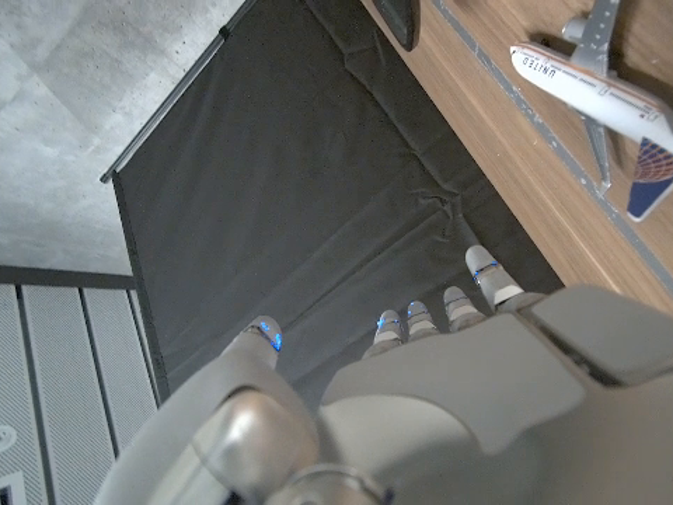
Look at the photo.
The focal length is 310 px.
**How far into the scene is the white toy airplane at pixel (620,103), counting from the camera in millimetres? Answer in a sentence.**
It's about 132 mm away.

**How much distance separates the camera from the spot at pixel (11,465) in millimetres? Tell me briefly.**
Around 1134 mm.

**For this image, determine the depth of the spot at pixel (177,42). [millimetres] Tell me briefly.**
990 mm or so.

**Now determine: the spot at pixel (460,260) or the spot at pixel (129,383), which is farther from the camera? Answer in a sentence.**
I think the spot at pixel (129,383).

**please estimate depth for the spot at pixel (35,364)
[millimetres] Answer in a sentence.**
It's roughly 1293 mm from the lens.

**Range to the spot at pixel (502,170) in millimetres? Answer in a sentence.**
I'd estimate 405 mm.

**What's the distance between the white toy airplane at pixel (620,103) and the spot at pixel (460,260) in millimetres? Tell me briefly.**
approx 379 mm

